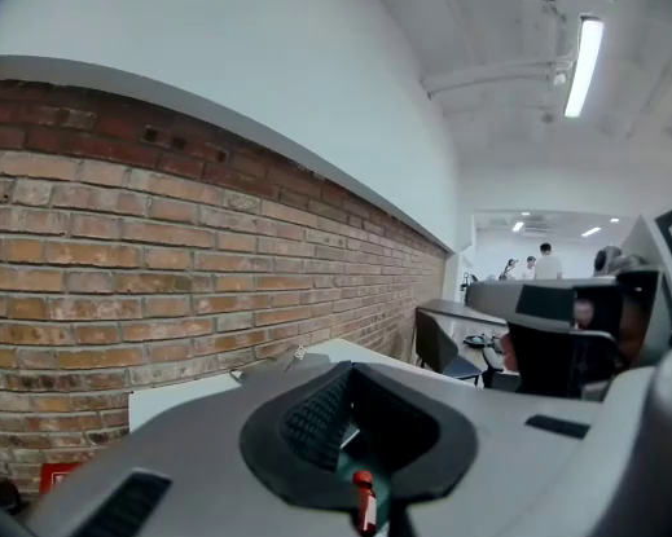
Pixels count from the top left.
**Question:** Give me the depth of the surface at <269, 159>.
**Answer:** Depth: 22.4 in.

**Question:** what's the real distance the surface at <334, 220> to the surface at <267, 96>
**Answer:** Just about 20.5 in.

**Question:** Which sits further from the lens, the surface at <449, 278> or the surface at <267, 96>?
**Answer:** the surface at <449, 278>

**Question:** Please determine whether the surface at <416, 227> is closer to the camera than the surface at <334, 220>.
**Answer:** No.

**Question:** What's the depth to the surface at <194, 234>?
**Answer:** Close to 17.4 in.

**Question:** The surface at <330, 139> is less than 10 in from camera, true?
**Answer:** No.

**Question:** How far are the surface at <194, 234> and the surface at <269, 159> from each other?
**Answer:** approx 12.9 in

